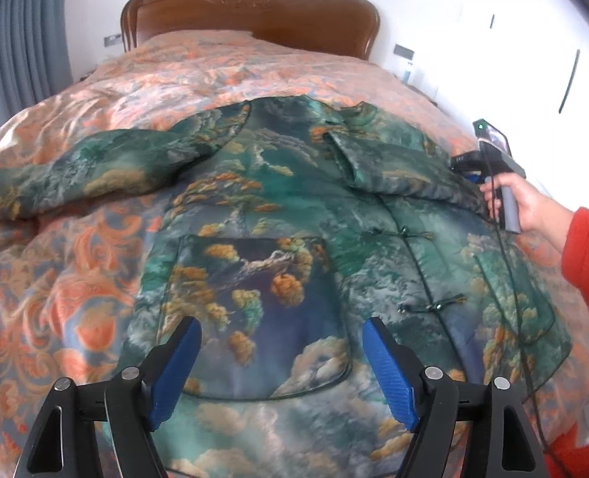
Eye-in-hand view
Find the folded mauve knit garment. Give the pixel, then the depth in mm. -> No folded mauve knit garment in view
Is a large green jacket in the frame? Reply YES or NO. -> YES
